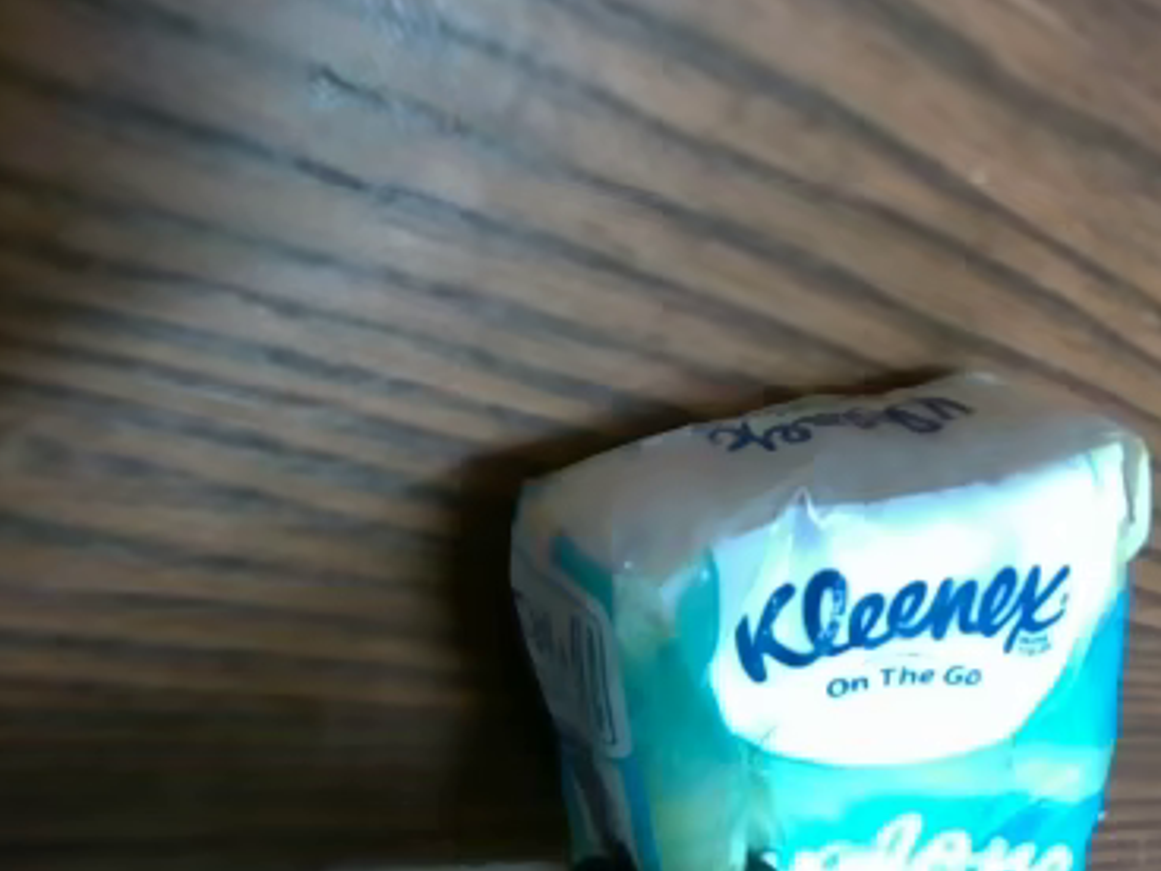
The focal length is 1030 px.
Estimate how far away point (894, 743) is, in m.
0.085
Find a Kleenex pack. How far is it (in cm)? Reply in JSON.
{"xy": [821, 575], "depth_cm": 7.6}
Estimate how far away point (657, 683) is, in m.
0.075
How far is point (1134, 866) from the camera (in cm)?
16.9
